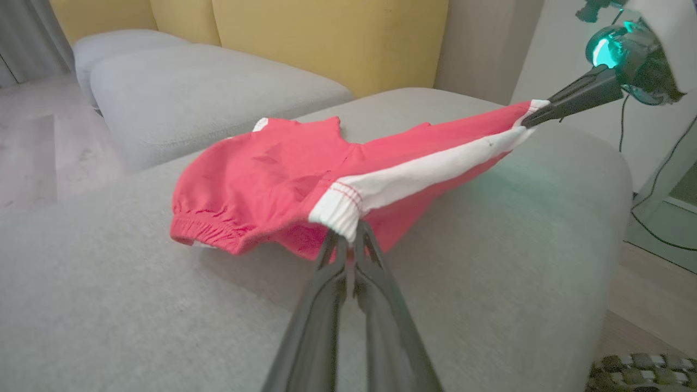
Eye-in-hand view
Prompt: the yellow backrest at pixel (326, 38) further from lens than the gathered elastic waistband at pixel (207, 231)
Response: Yes.

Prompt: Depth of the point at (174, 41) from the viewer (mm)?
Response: 1391 mm.

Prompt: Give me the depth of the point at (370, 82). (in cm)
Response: 77.0 cm.

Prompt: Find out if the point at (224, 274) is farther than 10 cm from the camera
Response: Yes.

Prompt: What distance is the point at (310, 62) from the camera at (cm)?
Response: 90.2 cm.

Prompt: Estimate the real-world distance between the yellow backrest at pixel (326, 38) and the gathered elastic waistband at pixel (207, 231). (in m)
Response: 0.816 m.

